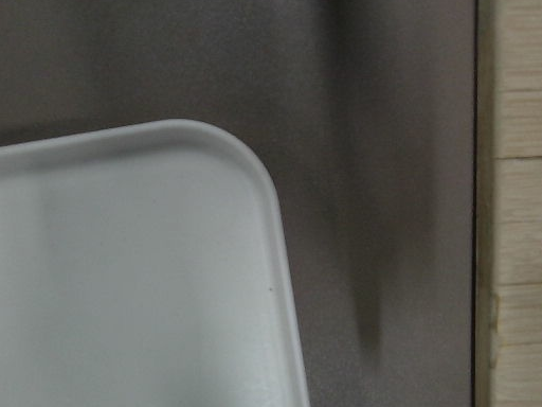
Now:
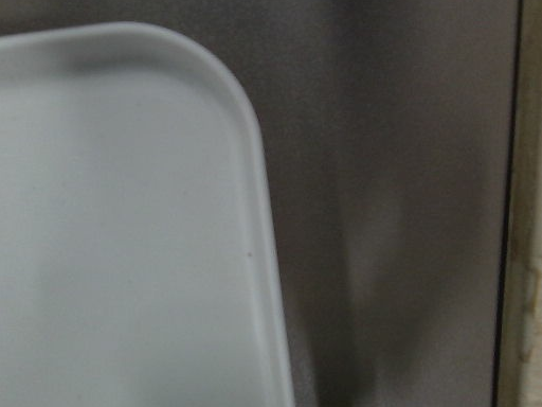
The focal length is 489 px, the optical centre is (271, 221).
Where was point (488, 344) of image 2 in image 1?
[465, 355]
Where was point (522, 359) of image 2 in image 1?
[490, 367]
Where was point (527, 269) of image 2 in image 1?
[490, 295]
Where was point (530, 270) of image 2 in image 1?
[492, 296]
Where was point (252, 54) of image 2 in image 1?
[268, 134]
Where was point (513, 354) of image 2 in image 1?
[484, 363]
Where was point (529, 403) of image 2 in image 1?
[498, 401]
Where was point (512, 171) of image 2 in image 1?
[476, 216]
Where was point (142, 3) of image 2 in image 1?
[183, 99]
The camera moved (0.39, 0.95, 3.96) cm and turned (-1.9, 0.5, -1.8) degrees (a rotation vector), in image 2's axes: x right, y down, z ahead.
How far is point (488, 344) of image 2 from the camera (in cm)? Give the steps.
In image 1: (465, 355)
Lens distortion: small
Corrected for the turn = (465, 355) rotated by (1.9, -0.5, 1.8) degrees = (454, 343)
Disparity in x = 454 − 488 = -34 px
Pixels from centre = 454 − 271 = 183 px
Depth = (focal length × move right − pixels from centre × move ahead) / disparity = (489 × 0.39 − 183 × 3.96) / (-34) = (190.71 − 724.68) / (-34) = -533.97 / (-34) = 15.7 cm
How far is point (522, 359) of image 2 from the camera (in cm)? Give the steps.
In image 1: (490, 367)
Lens distortion: small
Corrected for the turn = (490, 367) rotated by (1.9, -0.5, 1.8) degrees = (478, 356)
Disparity in x = 478 − 522 = -44 px
Pixels from centre = 478 − 271 = 207 px
Depth = (focal length × move right − pixels from centre × move ahead) / disparity = (489 × 0.39 − 207 × 3.96) / (-44) = (190.71 − 819.72) / (-44) = -629.01 / (-44) = 14.3 cm
